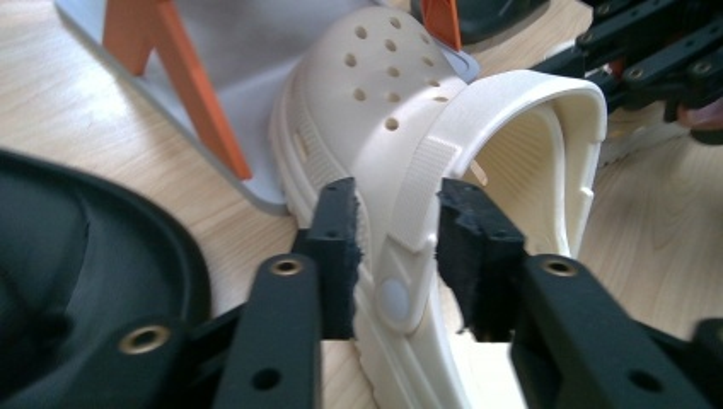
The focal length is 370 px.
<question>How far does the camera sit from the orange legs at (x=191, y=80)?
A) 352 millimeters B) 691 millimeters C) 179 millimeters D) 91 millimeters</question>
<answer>C) 179 millimeters</answer>
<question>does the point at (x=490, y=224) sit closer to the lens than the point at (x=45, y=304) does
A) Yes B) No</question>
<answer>A) Yes</answer>
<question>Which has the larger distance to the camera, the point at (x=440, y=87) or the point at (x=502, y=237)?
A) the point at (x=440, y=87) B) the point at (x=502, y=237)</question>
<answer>A) the point at (x=440, y=87)</answer>
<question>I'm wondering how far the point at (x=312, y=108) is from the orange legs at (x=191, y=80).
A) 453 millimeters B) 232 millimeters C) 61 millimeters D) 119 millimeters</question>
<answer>C) 61 millimeters</answer>
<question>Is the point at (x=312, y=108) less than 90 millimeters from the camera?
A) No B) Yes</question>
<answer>A) No</answer>
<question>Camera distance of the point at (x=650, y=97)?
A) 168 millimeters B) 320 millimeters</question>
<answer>A) 168 millimeters</answer>
